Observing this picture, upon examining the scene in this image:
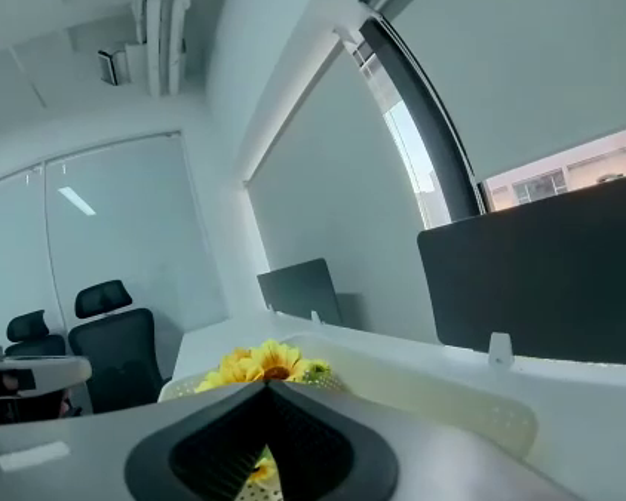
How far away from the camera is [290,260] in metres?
1.337

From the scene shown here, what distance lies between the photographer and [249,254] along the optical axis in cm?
164.4

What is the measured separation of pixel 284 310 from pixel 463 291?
2.987ft

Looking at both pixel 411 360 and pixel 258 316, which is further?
pixel 258 316

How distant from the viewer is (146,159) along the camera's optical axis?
138.8 centimetres

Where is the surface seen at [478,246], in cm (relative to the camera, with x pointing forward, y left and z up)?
(32.9, -26.5, 1.0)

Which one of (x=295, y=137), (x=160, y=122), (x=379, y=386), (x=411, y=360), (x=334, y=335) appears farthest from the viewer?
(x=160, y=122)

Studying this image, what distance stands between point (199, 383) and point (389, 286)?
64.9 centimetres

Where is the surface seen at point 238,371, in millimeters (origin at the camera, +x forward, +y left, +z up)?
(229, 85, -141)

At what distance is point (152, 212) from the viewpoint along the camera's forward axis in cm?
135.6

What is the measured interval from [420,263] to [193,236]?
1.454m

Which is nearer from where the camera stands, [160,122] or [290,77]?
[290,77]

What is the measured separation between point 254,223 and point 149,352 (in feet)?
3.821

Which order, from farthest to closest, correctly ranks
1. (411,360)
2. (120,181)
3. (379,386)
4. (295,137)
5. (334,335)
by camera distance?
(120,181), (295,137), (334,335), (411,360), (379,386)

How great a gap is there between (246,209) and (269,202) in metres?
0.386

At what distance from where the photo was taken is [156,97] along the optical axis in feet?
4.861

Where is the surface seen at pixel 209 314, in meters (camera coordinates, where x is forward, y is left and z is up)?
(1.442, 0.729, -0.458)

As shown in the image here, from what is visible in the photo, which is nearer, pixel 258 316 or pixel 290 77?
pixel 290 77

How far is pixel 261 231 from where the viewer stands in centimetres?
160.8

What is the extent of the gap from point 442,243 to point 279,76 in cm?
87.8

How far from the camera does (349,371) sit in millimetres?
271

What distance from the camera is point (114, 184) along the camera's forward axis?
1.236 meters

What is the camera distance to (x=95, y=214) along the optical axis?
44.70 inches
